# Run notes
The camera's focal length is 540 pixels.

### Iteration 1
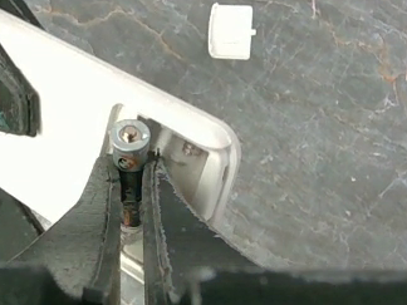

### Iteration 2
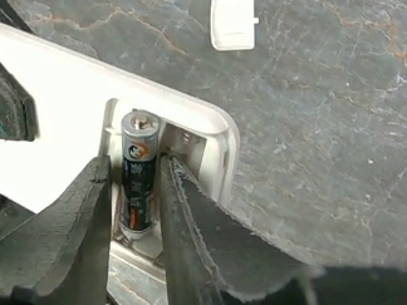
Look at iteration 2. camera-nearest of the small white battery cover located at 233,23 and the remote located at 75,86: remote
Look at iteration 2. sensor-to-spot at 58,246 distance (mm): 85
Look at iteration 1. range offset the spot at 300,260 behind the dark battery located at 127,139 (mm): 300
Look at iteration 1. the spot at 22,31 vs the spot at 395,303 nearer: spot at 395,303
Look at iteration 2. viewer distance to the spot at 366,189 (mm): 428
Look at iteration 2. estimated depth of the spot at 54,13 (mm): 485
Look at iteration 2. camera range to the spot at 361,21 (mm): 447
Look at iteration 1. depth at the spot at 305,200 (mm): 441
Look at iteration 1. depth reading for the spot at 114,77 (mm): 144
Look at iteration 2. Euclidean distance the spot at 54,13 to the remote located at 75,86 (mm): 373
